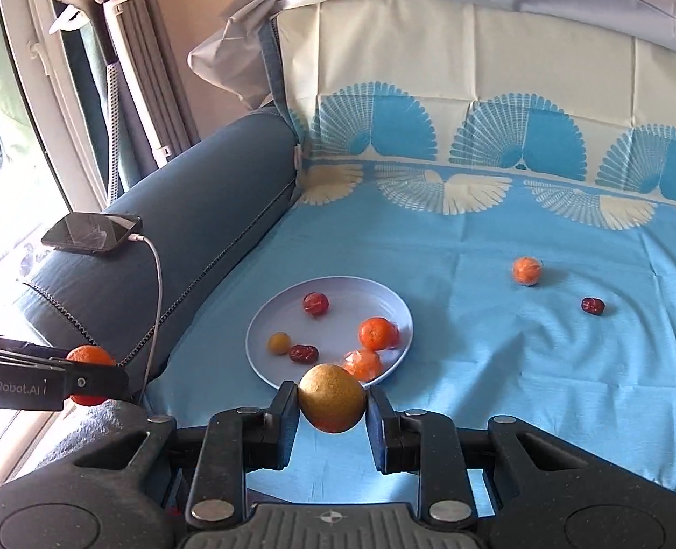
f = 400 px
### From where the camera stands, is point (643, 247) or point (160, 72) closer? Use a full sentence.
Of point (643, 247) and point (160, 72), the one in front from the camera's view is point (643, 247).

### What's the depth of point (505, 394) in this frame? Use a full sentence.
The estimated depth of point (505, 394) from the camera is 37.1 cm.

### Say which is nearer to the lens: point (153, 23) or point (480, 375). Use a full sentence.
Checking point (153, 23) against point (480, 375), the one with less depth is point (480, 375).

